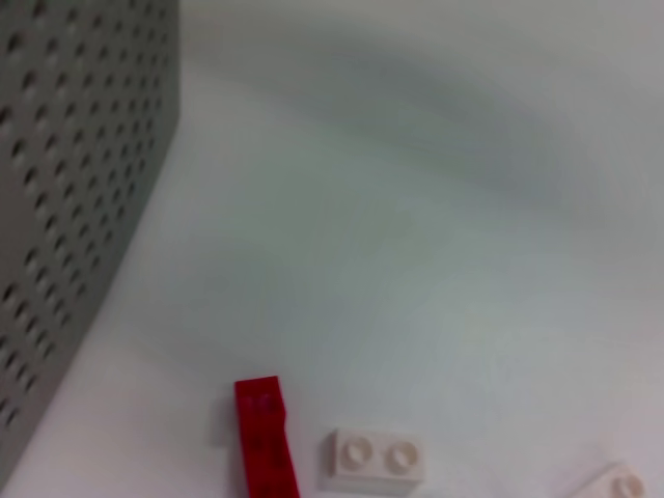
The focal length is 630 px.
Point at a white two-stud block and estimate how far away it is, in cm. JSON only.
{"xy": [375, 462], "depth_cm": 21.3}
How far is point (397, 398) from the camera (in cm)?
23.6
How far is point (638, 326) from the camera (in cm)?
27.1
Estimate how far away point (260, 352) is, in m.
0.235
